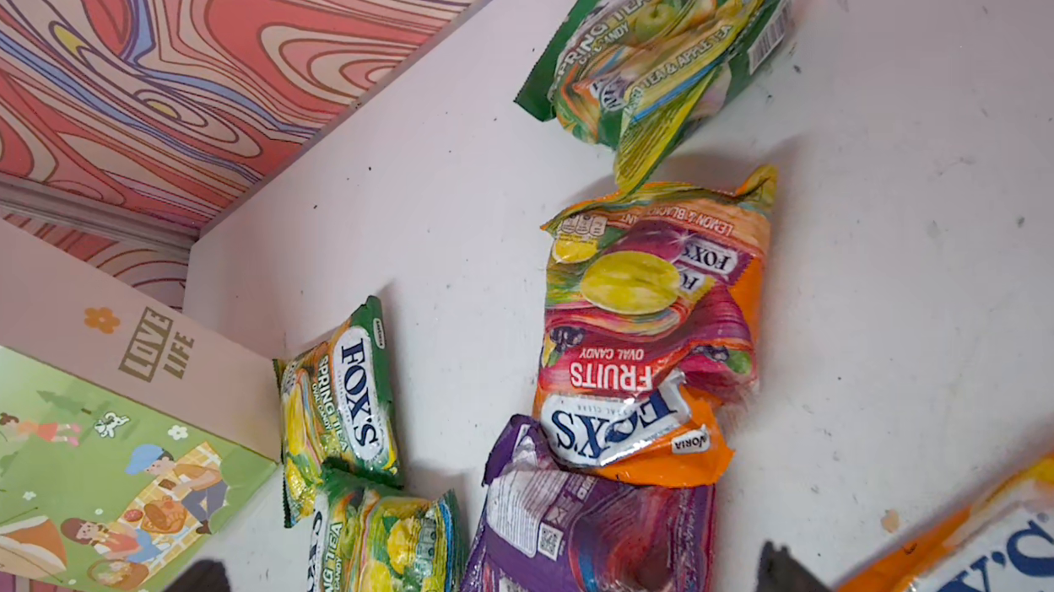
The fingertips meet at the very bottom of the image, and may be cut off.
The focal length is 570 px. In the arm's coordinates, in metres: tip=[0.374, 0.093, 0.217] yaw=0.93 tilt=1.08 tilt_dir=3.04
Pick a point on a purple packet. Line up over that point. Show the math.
Purple packet: at (591, 554)
Spot straight below the gripper: (817, 541)
Error right in the picture ≈ -0.078 m
Error up in the picture ≈ -0.004 m
Picture right, in the arm's axes = (cos(yaw), sin(yaw)) = (cos(0.93), sin(0.93)) = (0.598, 0.802)
Picture up, in the arm's axes = (-sin(yaw), cos(yaw)) = (-0.802, 0.598)
Move = error right * picture right + error up * picture up = -0.078 * (0.598, 0.802) + (-0.004) * (-0.802, 0.598) = (-0.043, -0.065) m
Goal = tip + move = (0.374, 0.093) + (-0.043, -0.065) = (0.331, 0.028) m
Length of the move = sqrt((-0.043)^2 + (-0.065)^2) = 0.078 m
Already lined up (within 0.02 m)? 0.078 >= 0.02, so no
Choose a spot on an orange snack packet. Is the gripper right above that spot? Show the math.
Orange snack packet: at (653, 294)
Spot straight below the gripper: (817, 541)
Error right in the picture ≈ -0.042 m
Error up in the picture ≈ 0.103 m
Picture right, in the arm's axes = (cos(yaw), sin(yaw)) = (cos(0.93), sin(0.93)) = (0.598, 0.802)
Picture up, in the arm's axes = (-sin(yaw), cos(yaw)) = (-0.802, 0.598)
Move = error right * picture right + error up * picture up = -0.042 * (0.598, 0.802) + 0.103 * (-0.802, 0.598) = (-0.108, 0.028) m
Goal = tip + move = (0.374, 0.093) + (-0.108, 0.028) = (0.266, 0.121) m
Length of the move = sqrt((-0.108)^2 + 0.028^2) = 0.112 m
Lined up (within 0.02 m)? 0.112 >= 0.02, so no
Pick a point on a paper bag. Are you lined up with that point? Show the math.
Paper bag: at (40, 431)
Spot straight below the gripper: (817, 541)
Error right in the picture ≈ -0.434 m
Error up in the picture ≈ 0.064 m
Picture right, in the arm's axes = (cos(yaw), sin(yaw)) = (cos(0.93), sin(0.93)) = (0.598, 0.802)
Picture up, in the arm's axes = (-sin(yaw), cos(yaw)) = (-0.802, 0.598)
Move = error right * picture right + error up * picture up = -0.434 * (0.598, 0.802) + 0.064 * (-0.802, 0.598) = (-0.311, -0.310) m
Goal = tip + move = (0.374, 0.093) + (-0.311, -0.310) = (0.063, -0.217) m
Length of the move = sqrt((-0.311)^2 + (-0.310)^2) = 0.439 m
Lined up (within 0.02 m)? 0.439 >= 0.02, so no
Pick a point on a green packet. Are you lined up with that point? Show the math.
Green packet: at (619, 104)
Spot straight below the gripper: (817, 541)
Error right in the picture ≈ -0.033 m
Error up in the picture ≈ 0.184 m
Picture right, in the arm's axes = (cos(yaw), sin(yaw)) = (cos(0.93), sin(0.93)) = (0.598, 0.802)
Picture up, in the arm's axes = (-sin(yaw), cos(yaw)) = (-0.802, 0.598)
Move = error right * picture right + error up * picture up = -0.033 * (0.598, 0.802) + 0.184 * (-0.802, 0.598) = (-0.167, 0.084) m
Goal = tip + move = (0.374, 0.093) + (-0.167, 0.084) = (0.207, 0.177) m
Length of the move = sqrt((-0.167)^2 + 0.084^2) = 0.187 m
Lined up (within 0.02 m)? 0.187 >= 0.02, so no
